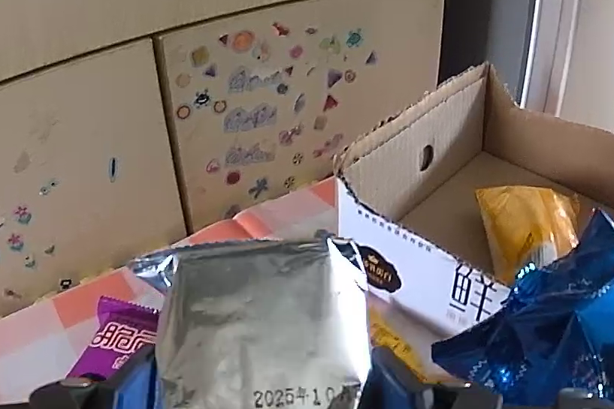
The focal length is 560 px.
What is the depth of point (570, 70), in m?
0.435
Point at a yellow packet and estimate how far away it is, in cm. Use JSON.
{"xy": [530, 224], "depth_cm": 29.7}
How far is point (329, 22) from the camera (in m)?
0.398
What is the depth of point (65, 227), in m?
0.369
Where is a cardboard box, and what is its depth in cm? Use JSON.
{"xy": [409, 179], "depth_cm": 37.2}
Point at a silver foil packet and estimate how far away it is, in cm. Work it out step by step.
Location: (264, 345)
Endpoints: (155, 351), (367, 342)
Apparent span = sqrt((367 - 155)^2 + (351 - 342)^2) = 212 px
True span: about 5.3 cm
Depth = focal length * true span / apparent span = 560 * 5.3 / 212 = 14.0 cm
